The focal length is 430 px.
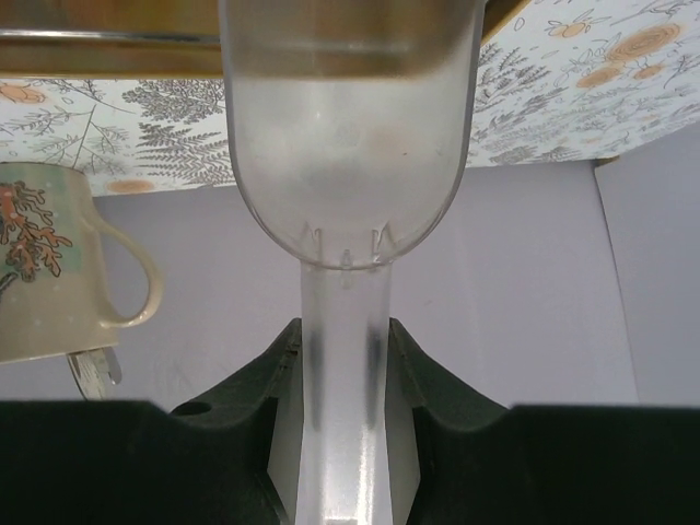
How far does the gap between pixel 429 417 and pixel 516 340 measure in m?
0.546

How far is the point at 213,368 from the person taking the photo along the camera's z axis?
1.524ft

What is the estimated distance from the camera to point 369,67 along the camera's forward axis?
8.9 cm

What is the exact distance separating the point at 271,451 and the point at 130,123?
263 mm

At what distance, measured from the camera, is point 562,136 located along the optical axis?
43.9 centimetres

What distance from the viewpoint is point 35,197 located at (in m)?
0.301

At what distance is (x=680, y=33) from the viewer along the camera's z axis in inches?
10.35

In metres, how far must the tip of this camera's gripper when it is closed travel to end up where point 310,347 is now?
0.034

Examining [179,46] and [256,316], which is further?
[256,316]

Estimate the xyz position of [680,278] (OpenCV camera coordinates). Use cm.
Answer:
(41.0, 1.4, 52.8)

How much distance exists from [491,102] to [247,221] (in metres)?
0.284

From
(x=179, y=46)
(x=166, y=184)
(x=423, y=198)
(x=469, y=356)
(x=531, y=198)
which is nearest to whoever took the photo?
(x=423, y=198)

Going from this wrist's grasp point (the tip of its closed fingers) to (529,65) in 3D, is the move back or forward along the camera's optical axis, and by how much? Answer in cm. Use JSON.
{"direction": "forward", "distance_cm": 12.5}

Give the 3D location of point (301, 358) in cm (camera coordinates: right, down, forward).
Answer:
(-1.3, 2.3, 11.0)

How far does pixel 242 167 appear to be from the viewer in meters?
0.098

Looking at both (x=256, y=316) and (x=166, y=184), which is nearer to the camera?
(x=166, y=184)

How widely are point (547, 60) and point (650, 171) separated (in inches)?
15.07

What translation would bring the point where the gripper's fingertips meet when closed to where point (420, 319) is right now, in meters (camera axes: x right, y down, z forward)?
(0.088, 0.045, 0.381)

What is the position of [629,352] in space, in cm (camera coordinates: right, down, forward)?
(39.8, 12.2, 60.7)

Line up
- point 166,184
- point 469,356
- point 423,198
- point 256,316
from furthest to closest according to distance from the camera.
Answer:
point 469,356 → point 256,316 → point 166,184 → point 423,198

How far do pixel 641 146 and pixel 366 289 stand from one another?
60.2 centimetres

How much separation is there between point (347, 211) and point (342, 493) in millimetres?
87

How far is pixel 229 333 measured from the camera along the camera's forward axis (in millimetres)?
472

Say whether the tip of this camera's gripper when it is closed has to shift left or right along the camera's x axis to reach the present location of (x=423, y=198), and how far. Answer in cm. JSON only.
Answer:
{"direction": "right", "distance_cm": 1.9}

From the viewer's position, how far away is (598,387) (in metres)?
0.590

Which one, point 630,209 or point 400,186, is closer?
point 400,186

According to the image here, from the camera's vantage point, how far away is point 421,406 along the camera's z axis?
0.071m
